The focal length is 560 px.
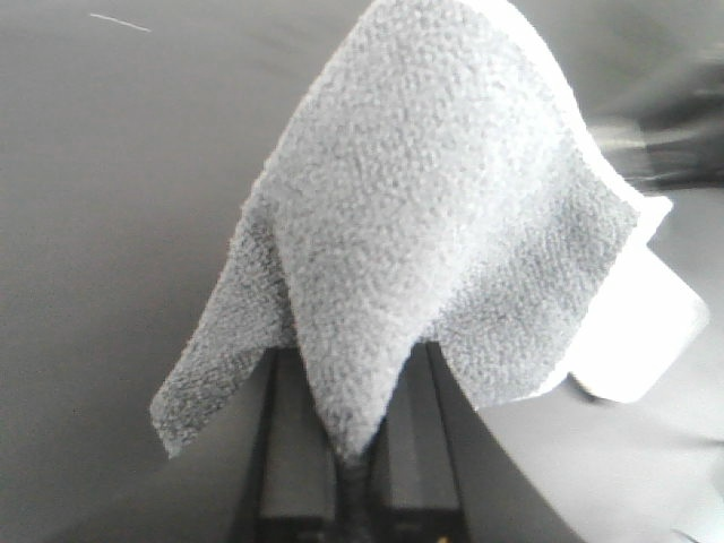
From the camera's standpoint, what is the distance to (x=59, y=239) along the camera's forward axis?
37.6 centimetres

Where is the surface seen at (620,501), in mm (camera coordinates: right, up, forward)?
(188, -178, 390)

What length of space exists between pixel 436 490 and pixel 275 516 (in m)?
0.021

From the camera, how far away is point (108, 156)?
417 mm

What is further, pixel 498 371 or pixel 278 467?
pixel 498 371

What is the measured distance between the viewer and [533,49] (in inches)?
4.17

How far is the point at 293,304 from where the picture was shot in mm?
106

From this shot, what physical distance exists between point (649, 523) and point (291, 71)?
454mm

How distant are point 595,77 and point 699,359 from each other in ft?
1.080

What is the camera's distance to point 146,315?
0.366m

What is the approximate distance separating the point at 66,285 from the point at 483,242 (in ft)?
1.060

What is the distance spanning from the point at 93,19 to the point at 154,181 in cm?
17.5

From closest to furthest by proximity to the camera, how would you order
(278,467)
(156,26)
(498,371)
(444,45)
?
1. (278,467)
2. (444,45)
3. (498,371)
4. (156,26)

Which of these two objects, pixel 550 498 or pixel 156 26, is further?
pixel 156 26

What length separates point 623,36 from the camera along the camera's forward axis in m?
0.696

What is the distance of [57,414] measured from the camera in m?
0.324

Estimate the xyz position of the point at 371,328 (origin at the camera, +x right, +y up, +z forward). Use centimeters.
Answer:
(0.4, -1.5, 9.8)

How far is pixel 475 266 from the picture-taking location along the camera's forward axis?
0.124 meters

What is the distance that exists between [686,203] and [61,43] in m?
0.596

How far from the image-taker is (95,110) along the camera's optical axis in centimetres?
43.5

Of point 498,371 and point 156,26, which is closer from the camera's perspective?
point 498,371

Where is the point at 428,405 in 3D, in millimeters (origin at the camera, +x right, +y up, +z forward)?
(13, -26, 92)

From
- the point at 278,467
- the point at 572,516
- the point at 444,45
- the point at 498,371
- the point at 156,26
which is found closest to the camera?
the point at 278,467
